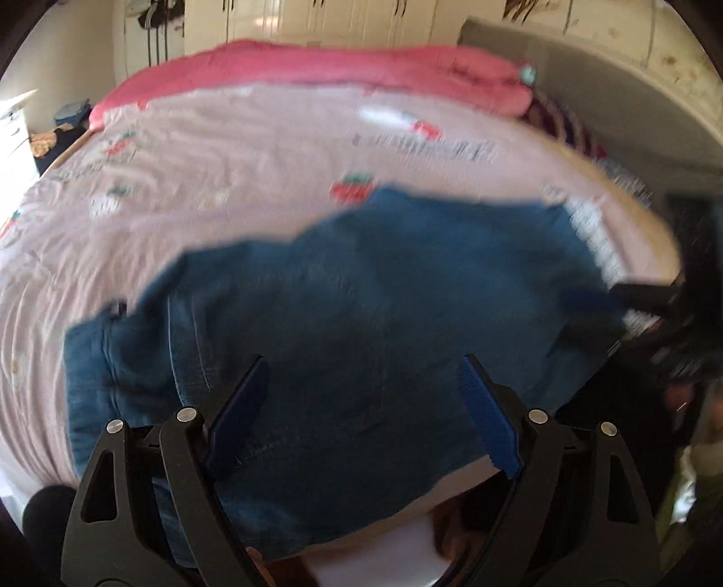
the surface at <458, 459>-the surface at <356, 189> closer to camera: The surface at <458, 459>.
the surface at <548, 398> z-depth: 0.146 metres.
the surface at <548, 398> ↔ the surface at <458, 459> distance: 0.080 metres.
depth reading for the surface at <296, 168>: 0.294 metres.
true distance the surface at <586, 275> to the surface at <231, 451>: 0.324 metres.
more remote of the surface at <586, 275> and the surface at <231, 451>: The surface at <586, 275>.
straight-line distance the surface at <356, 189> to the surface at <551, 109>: 1.210 metres.
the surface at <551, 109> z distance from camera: 0.815 metres.
